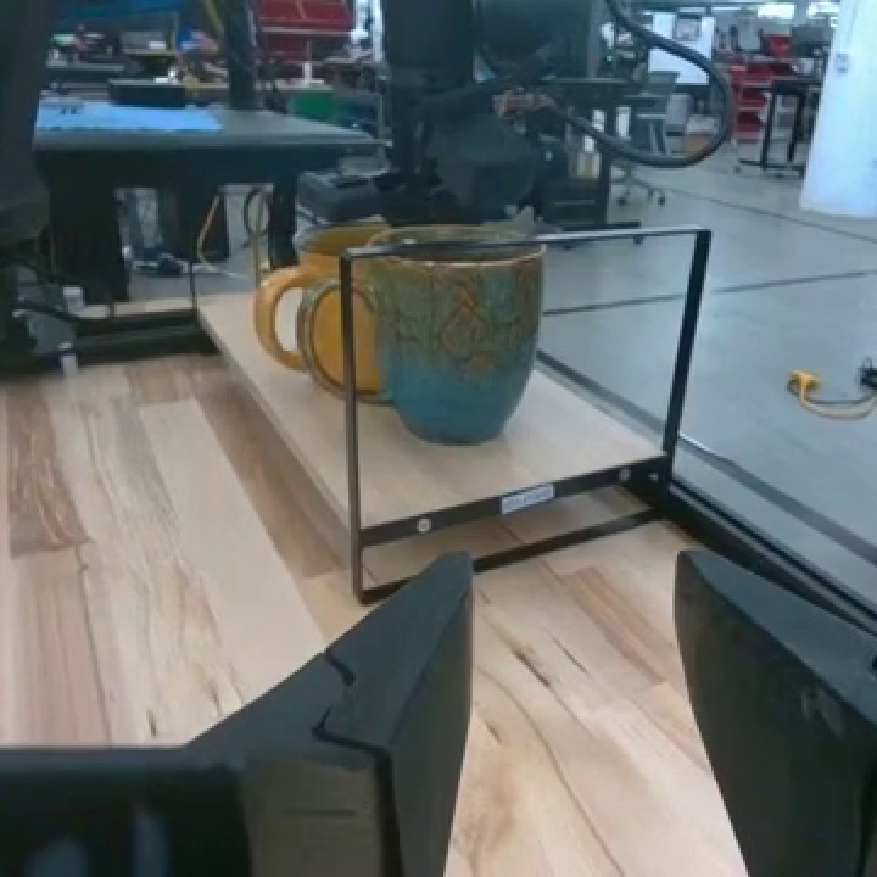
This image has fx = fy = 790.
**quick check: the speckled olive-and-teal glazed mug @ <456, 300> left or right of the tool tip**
left

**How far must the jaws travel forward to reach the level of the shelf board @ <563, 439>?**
roughly 372 millimeters

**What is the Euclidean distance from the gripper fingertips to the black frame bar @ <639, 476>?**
roughly 381 millimeters

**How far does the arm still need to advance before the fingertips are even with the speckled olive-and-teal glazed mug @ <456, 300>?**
roughly 323 millimeters

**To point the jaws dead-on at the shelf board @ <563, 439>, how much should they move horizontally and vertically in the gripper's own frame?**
right: 29 millimeters, down: 118 millimeters

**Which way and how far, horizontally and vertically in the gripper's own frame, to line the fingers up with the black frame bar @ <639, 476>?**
right: 74 millimeters, down: 133 millimeters

